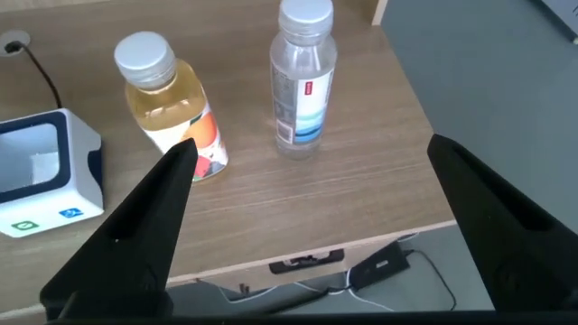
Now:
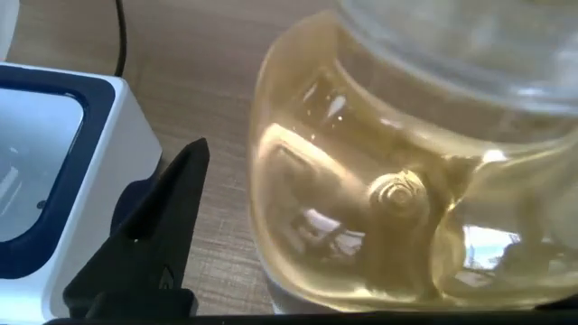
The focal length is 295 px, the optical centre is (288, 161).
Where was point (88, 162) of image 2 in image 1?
[67, 145]
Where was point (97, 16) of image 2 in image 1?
[28, 78]
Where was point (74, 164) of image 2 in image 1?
[62, 147]
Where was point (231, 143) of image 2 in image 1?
[135, 120]
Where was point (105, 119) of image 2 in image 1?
[66, 127]
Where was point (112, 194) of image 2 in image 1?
[83, 155]
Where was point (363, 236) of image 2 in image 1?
hidden
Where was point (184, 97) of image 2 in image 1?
[101, 106]
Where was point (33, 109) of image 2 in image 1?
[33, 134]
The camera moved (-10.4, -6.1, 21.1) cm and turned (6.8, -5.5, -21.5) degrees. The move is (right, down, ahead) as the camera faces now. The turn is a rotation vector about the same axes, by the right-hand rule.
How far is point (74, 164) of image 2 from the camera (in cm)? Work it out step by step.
In image 1: (62, 147)
Lens distortion: small
Without the rotation = (62, 147) rotated by (-6.8, 5.5, 21.5) degrees = (119, 110)
Shift in y = 110 - 164 = -54 px
Pixels from centre = 110 - 161 = -51 px
Depth = (focal length * move down - pixels from centre * move ahead) / shift = (295 * (-6.1) - (-51) * 21.1) / (-54) = (-1799.5 - (-1076.1)) / (-54) = -723.4 / (-54) = 13.4 cm
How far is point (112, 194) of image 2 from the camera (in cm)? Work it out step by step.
In image 1: (83, 155)
Lens distortion: small
Without the rotation = (83, 155) rotated by (-6.8, 5.5, 21.5) degrees = (132, 124)
Shift in y = 124 - 194 = -70 px
Pixels from centre = 124 - 161 = -37 px
Depth = (focal length * move down - pixels from centre * move ahead) / shift = (295 * (-6.1) - (-37) * 21.1) / (-70) = (-1799.5 - (-780.7)) / (-70) = -1018.8 / (-70) = 14.6 cm
